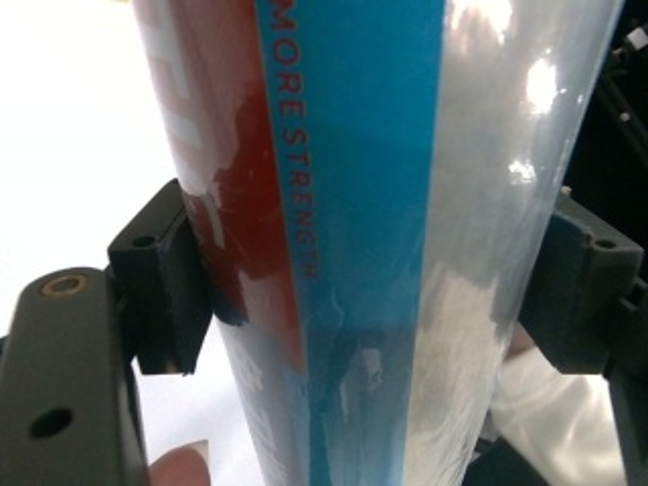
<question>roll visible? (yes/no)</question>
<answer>Yes</answer>
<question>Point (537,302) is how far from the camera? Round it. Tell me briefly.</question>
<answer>About 4 inches from the camera.</answer>
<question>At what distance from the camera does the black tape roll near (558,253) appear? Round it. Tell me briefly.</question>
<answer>No black tape roll in view, so I can't say.</answer>
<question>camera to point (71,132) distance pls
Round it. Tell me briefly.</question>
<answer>Around 14 inches.</answer>
